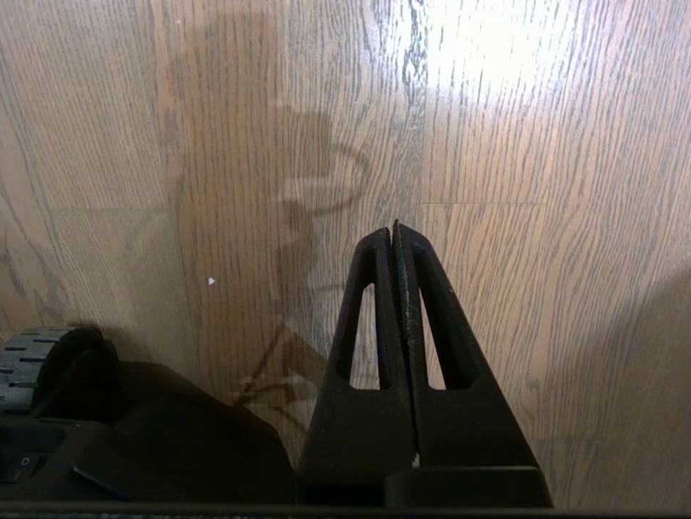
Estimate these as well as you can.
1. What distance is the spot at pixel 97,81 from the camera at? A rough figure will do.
Roughly 43 cm from the viewpoint.
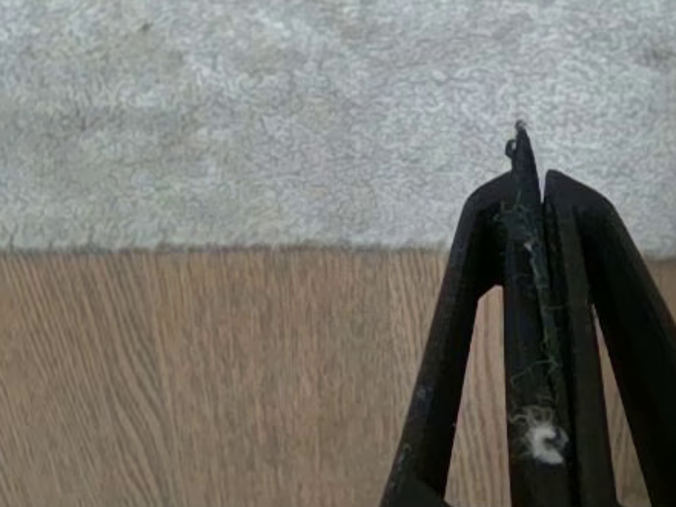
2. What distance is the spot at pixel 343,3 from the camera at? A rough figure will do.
Roughly 45 cm from the viewpoint.
